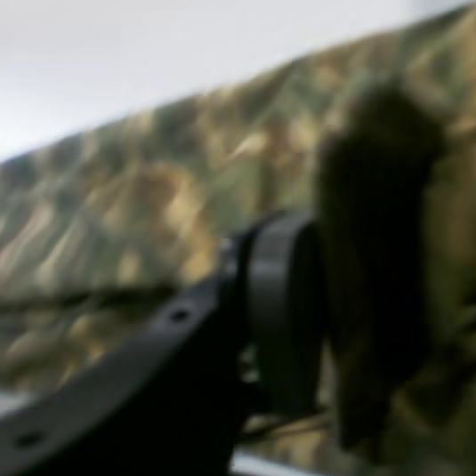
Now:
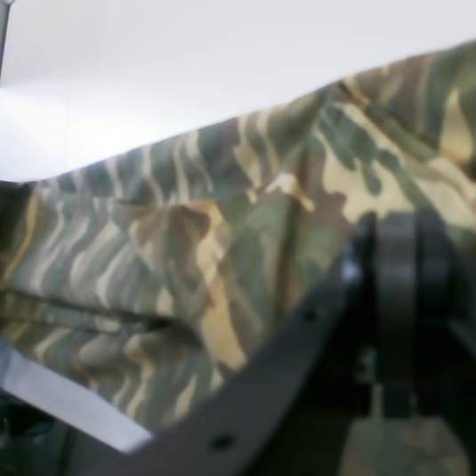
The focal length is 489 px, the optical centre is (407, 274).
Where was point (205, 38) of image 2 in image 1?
[126, 34]
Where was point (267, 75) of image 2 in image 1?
[192, 68]
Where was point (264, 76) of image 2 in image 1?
[189, 70]
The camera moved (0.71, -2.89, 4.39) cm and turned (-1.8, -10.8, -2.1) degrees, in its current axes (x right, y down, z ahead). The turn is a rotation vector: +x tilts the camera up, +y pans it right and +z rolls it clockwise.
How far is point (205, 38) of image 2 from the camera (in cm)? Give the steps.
Same point in image 1: (126, 34)
Lens distortion: small
With the camera's turn undone = (126, 34) rotated by (1.8, 10.8, 2.1) degrees = (243, 27)
Disparity in x = 243 - 205 = 38 px
Pixels from centre = 243 - 407 = -164 px
Depth = (focal length · move right - pixels from centre · move ahead) / disparity = (489 · 0.71 - (-164) · 4.39) / 38 = (347.19 - (-719.96)) / 38 = 1067.15 / 38 = 28.1 cm
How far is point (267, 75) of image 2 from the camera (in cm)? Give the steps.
Same point in image 1: (192, 68)
Lens distortion: small
With the camera's turn undone = (192, 68) rotated by (1.8, 10.8, 2.1) degrees = (300, 57)
Disparity in x = 300 - 267 = 33 px
Pixels from centre = 300 - 407 = -107 px
Depth = (focal length · move right - pixels from centre · move ahead) / disparity = (489 · 0.71 - (-107) · 4.39) / 33 = (347.19 - (-469.73)) / 33 = 816.92 / 33 = 24.8 cm
